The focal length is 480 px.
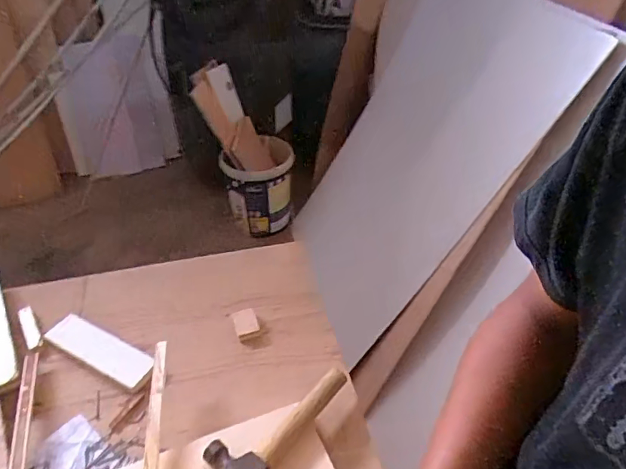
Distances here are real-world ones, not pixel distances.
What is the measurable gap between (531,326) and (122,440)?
551 mm

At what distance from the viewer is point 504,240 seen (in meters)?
1.284

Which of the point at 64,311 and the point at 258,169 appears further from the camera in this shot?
the point at 258,169

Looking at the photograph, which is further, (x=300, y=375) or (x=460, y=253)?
(x=460, y=253)

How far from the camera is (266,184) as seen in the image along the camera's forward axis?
2.015 meters

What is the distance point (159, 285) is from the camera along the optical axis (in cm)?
87.2

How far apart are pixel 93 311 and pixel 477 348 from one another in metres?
0.649

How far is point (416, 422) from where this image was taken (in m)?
1.328

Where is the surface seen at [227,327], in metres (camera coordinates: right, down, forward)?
(-0.145, 0.157, 0.801)

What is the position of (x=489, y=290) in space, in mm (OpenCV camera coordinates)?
(478, 154, 1334)

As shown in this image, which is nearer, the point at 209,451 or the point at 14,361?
the point at 209,451

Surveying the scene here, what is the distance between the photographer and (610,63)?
1.127m

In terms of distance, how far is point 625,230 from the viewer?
0.294 meters

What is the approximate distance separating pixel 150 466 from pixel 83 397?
198mm

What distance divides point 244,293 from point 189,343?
0.135 metres

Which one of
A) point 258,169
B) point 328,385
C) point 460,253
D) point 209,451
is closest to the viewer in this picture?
point 209,451

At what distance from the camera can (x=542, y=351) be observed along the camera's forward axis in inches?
16.90

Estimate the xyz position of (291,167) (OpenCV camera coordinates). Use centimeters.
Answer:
(-9.7, -28.9, 207.2)

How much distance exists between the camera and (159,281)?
2.907ft

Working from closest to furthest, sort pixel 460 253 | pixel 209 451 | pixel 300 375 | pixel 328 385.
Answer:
pixel 209 451 < pixel 328 385 < pixel 300 375 < pixel 460 253

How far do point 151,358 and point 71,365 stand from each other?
0.452ft

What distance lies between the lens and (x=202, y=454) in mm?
606

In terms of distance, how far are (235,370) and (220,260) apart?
10.31 inches
